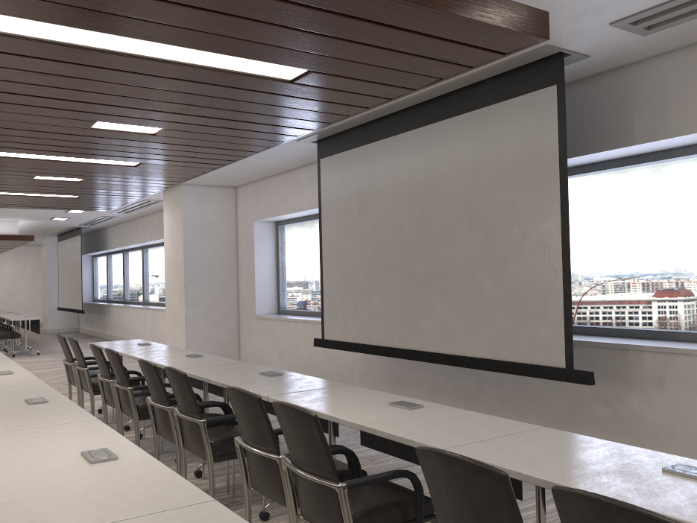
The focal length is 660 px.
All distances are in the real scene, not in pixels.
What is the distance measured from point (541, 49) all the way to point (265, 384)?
2.82 m

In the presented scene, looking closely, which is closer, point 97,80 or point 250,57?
point 250,57

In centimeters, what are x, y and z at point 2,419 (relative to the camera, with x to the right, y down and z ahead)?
(-174, 79, 335)

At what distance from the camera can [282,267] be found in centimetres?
1011

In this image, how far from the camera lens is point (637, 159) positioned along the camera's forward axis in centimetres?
506

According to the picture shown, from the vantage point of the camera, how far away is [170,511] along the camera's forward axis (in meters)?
1.92

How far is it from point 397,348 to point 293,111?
8.84 feet

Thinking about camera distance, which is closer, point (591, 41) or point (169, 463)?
point (591, 41)

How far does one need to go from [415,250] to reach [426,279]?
286 mm

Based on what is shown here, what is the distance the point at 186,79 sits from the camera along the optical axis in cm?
333

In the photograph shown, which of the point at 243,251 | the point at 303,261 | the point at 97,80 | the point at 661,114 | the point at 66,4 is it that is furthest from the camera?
the point at 243,251

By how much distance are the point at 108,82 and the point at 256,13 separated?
47.5 inches

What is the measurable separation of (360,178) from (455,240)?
150 cm

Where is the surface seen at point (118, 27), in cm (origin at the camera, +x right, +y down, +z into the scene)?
(-91, -93, 265)

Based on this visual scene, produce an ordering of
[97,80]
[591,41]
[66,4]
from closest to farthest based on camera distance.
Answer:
[66,4], [97,80], [591,41]

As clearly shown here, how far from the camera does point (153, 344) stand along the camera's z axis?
717 centimetres

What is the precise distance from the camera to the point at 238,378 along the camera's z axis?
4.49 metres

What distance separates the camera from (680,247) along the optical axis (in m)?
4.84

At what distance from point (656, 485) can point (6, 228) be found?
51.0 feet

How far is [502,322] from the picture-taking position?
16.1 feet

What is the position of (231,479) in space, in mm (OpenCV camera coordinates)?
(-853, 1592, 4834)

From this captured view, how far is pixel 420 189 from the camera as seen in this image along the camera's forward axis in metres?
5.68

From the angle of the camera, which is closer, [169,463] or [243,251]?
[169,463]
